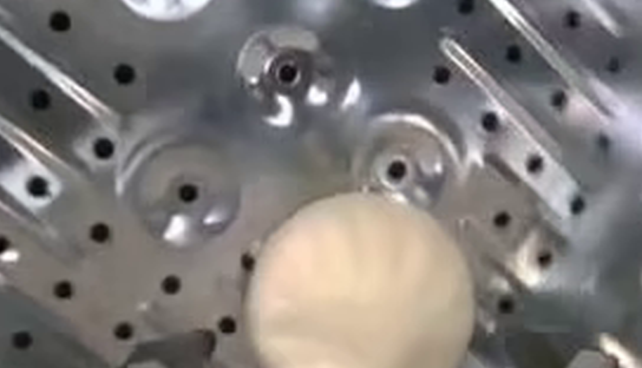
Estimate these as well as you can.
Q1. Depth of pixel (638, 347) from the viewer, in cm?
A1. 25.5 centimetres

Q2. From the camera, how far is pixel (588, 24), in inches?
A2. 10.6 inches

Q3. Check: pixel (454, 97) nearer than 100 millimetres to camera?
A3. No

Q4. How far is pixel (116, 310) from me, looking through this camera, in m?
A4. 0.263 metres

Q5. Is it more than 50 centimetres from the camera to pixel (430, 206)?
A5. No

